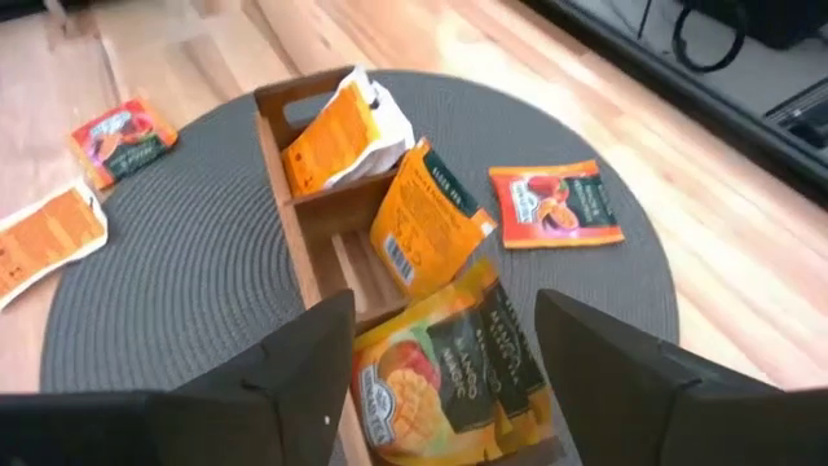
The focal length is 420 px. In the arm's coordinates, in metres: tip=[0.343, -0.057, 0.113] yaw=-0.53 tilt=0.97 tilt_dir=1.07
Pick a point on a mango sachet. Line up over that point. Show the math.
Mango sachet: pixel (446, 363)
Spot straight below the gripper: (444, 377)
Offset right in the picture ≈ 0.002 m
Offset up in the picture ≈ 0.005 m
Picture right, in the arm's axes = (cos(yaw), sin(yaw)) = (cos(-0.53), sin(-0.53)) = (0.863, -0.506)
Picture up, in the arm's axes = (-sin(yaw), cos(yaw)) = (0.506, 0.863)
Move = offset right · picture right + offset up · picture up = 0.002 · (0.863, -0.506) + 0.005 · (0.506, 0.863) = (0.004, 0.003) m
Goal = tip + move = (0.343, -0.057) + (0.004, 0.003) = (0.347, -0.054) m
Length of the move = √(0.004² + 0.003²) = 0.005 m
Lined up before moving (within 0.02 m)? 0.005 < 0.02, so yes
